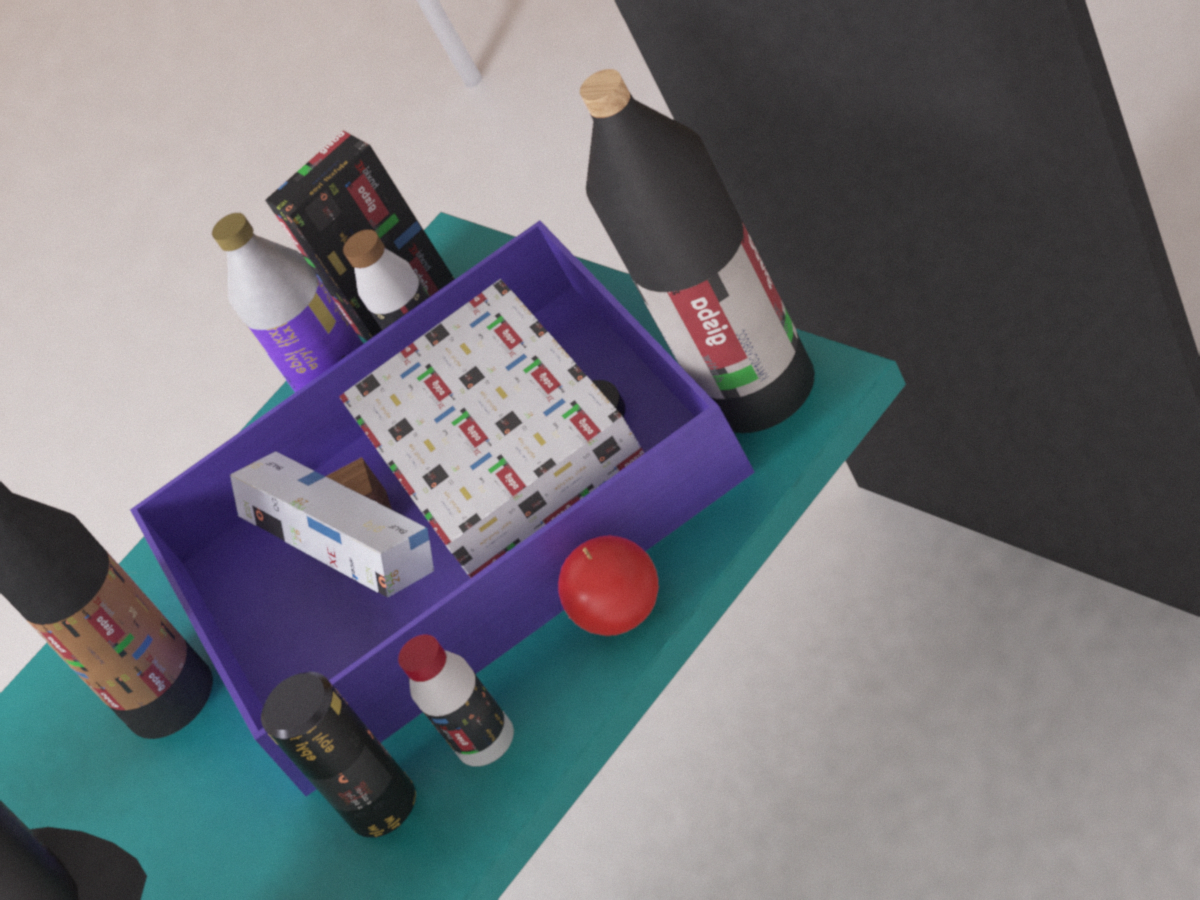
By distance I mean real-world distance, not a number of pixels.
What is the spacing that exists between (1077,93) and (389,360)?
0.57 m

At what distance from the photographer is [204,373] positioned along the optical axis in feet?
10.68

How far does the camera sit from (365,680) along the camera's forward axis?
1618 mm

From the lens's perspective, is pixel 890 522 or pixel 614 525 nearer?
pixel 614 525

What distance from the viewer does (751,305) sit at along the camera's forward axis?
1634 mm

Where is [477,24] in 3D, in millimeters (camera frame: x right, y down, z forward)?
(-189, -657, 3557)

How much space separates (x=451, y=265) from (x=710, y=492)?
0.42m

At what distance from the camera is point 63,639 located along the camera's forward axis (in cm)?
166.2

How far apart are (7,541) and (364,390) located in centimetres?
30.2

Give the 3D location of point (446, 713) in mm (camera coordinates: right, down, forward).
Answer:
(-104, 179, 1560)

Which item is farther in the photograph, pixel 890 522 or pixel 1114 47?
pixel 1114 47

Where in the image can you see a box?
(348, 208)

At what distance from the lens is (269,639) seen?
176.8cm

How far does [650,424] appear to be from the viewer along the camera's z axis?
1754mm

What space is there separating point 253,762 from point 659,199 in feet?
1.70

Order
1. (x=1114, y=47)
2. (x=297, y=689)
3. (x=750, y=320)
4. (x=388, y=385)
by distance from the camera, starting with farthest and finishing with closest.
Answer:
(x=1114, y=47), (x=388, y=385), (x=750, y=320), (x=297, y=689)

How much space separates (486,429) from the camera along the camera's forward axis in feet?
5.52

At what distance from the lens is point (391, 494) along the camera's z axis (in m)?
1.82
